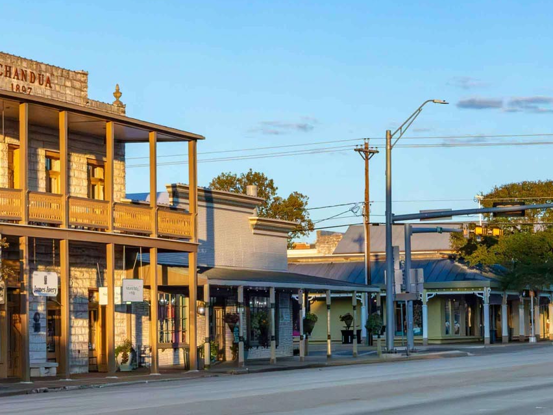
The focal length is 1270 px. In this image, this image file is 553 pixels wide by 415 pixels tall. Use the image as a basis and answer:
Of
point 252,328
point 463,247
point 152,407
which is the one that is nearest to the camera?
point 152,407

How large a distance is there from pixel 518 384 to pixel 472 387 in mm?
1438

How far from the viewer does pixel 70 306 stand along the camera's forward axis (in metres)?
37.8

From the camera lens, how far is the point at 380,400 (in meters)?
24.1

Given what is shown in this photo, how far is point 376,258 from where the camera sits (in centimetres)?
7661

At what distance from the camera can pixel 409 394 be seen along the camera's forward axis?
25.9 meters

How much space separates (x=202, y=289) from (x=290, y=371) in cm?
455

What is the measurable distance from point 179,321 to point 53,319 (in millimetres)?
6877

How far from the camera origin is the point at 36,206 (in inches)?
1338

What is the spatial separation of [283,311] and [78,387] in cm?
1982

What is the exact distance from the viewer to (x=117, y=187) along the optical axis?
41.0m

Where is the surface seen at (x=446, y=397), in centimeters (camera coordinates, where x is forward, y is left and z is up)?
(2471, -330, -370)

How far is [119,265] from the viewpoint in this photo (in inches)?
1599

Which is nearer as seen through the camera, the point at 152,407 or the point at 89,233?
the point at 152,407

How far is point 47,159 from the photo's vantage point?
1517 inches

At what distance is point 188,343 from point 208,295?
168 centimetres

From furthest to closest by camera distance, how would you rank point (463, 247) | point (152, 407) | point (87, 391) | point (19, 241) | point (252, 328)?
point (463, 247)
point (252, 328)
point (19, 241)
point (87, 391)
point (152, 407)

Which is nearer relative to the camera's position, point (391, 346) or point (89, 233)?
point (89, 233)

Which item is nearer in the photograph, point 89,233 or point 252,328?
point 89,233

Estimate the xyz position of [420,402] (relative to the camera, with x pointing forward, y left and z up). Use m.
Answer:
(23.33, -2.65, -3.59)

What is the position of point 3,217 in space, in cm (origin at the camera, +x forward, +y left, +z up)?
(3282, 705, -25)

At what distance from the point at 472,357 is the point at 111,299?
1899 centimetres

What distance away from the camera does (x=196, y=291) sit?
138ft
